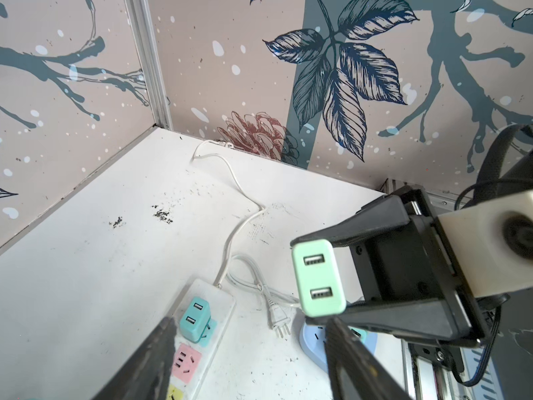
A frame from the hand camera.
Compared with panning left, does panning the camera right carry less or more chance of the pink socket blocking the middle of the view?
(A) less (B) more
A
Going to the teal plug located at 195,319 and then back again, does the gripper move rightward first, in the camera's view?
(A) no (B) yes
A
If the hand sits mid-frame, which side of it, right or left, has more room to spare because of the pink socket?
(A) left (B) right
B
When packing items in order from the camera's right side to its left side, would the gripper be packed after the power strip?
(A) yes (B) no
B
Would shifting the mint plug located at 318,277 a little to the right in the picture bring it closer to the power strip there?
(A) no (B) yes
A
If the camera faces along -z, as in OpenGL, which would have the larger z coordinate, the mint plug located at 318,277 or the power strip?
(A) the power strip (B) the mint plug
B
